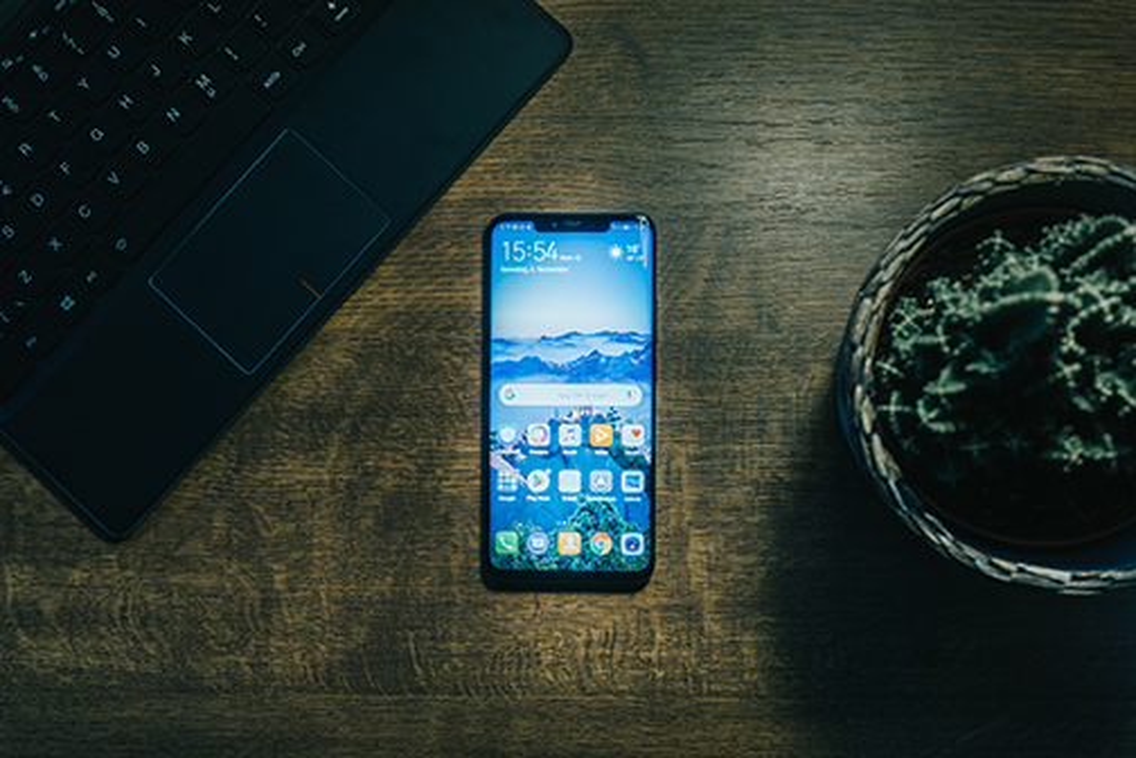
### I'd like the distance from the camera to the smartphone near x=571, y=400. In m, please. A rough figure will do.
The camera is 0.38 meters from the smartphone near x=571, y=400.

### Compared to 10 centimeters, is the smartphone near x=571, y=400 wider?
nope

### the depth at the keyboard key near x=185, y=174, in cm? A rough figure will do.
37 centimeters from the camera.

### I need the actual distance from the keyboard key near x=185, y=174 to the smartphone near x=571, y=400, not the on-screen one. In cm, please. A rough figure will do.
About 19 centimeters.

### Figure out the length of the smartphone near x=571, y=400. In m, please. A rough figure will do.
I'd put the smartphone near x=571, y=400 at 0.16 meters.

